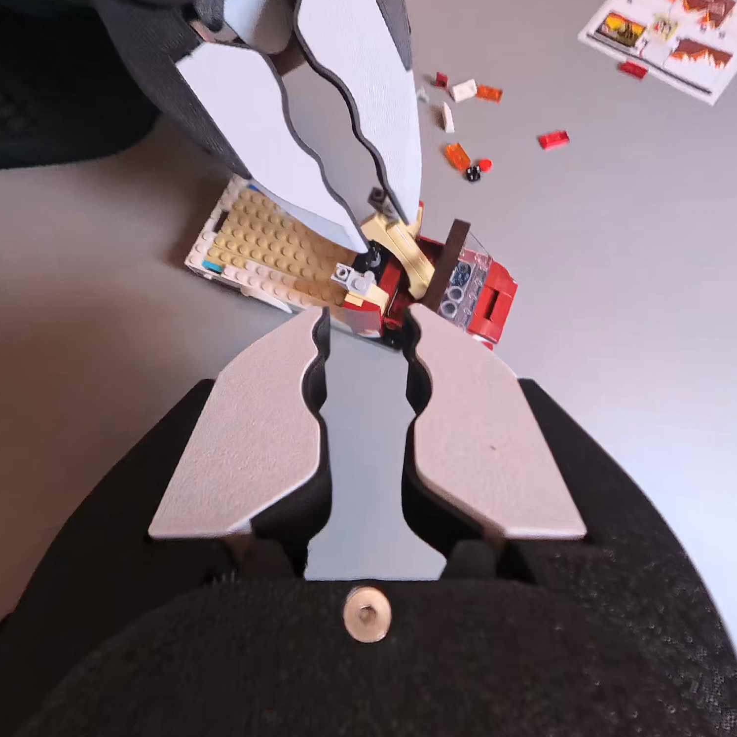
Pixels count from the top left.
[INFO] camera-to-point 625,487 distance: 7.1 centimeters
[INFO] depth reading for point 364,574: 21.1 centimeters
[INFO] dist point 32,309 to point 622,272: 36.3 centimeters
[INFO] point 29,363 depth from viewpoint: 24.4 centimeters
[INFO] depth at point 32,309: 25.0 centimeters
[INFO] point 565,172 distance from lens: 24.0 centimeters
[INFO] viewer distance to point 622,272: 22.7 centimeters
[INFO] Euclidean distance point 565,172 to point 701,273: 9.7 centimeters
